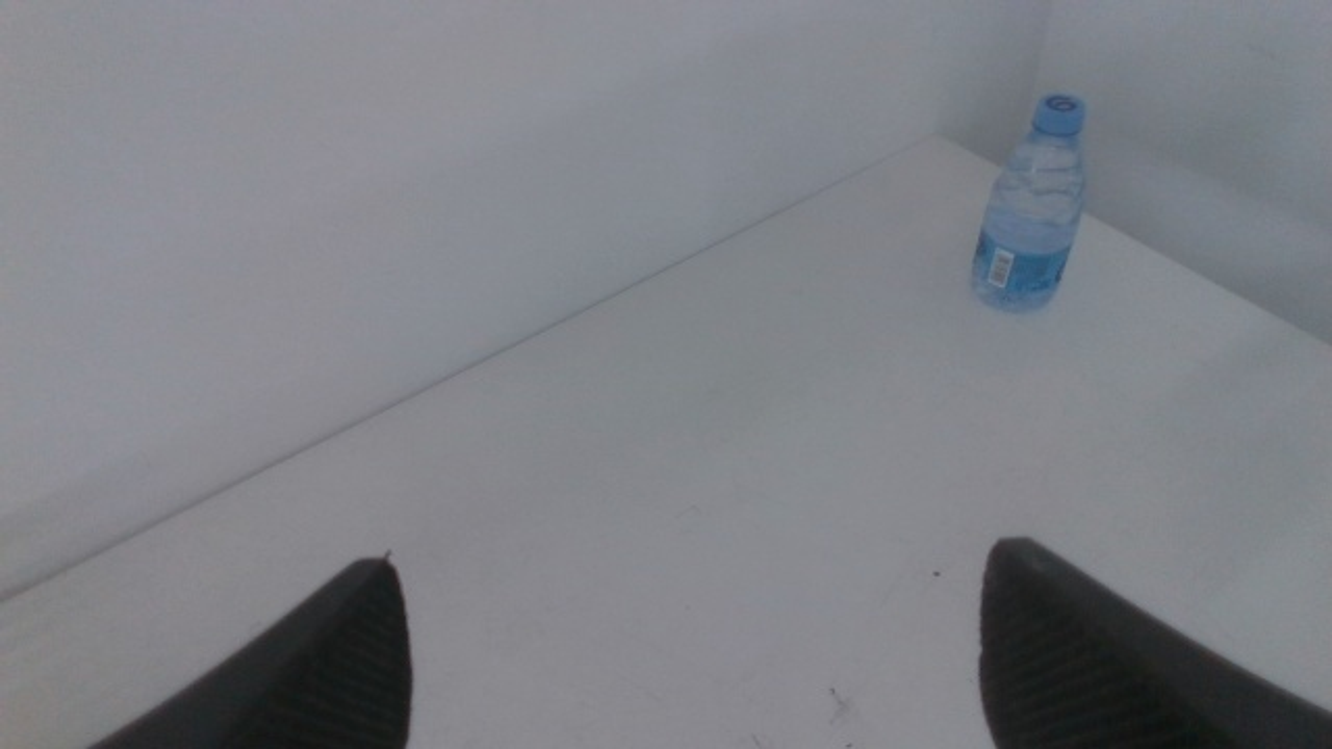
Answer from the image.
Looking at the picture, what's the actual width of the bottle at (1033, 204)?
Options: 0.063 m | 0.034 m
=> 0.063 m
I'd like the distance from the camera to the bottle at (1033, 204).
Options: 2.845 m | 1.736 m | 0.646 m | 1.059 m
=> 0.646 m
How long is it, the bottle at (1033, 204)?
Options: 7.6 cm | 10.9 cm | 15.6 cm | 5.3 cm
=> 15.6 cm
